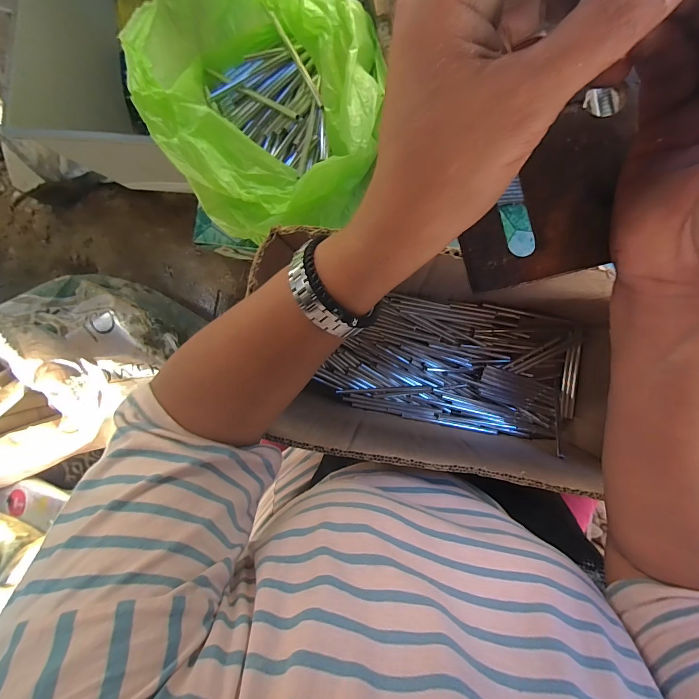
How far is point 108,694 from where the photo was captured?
13.8 centimetres

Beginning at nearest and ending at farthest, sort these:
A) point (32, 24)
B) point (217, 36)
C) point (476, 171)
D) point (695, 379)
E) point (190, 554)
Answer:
point (476, 171)
point (695, 379)
point (190, 554)
point (217, 36)
point (32, 24)

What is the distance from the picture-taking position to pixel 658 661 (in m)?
0.212

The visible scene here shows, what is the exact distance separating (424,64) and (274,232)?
0.186 m

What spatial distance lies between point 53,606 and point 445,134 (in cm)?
25.5

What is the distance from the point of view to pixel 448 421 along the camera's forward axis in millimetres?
470

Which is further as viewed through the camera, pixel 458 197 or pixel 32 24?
pixel 32 24

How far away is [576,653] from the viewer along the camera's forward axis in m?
0.191

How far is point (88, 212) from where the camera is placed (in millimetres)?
933

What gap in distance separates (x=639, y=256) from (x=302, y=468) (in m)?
0.366

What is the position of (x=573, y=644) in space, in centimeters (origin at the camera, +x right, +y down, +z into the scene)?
(12.5, 16.5, 19.5)

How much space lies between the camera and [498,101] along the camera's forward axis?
0.114m

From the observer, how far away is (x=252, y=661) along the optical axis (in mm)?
162

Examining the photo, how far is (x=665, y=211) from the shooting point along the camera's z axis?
0.466 ft

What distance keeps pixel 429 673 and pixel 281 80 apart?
488mm

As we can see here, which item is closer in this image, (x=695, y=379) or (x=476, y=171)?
(x=476, y=171)

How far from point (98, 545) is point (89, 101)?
0.632 m

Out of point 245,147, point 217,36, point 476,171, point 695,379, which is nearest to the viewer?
point 476,171

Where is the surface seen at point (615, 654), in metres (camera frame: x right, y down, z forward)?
(0.150, 0.172, 0.197)

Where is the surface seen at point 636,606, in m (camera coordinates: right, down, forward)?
(0.195, 0.175, 0.237)

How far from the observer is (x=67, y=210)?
0.978m

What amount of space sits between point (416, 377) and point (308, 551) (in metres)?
0.298

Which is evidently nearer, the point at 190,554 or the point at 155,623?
the point at 155,623
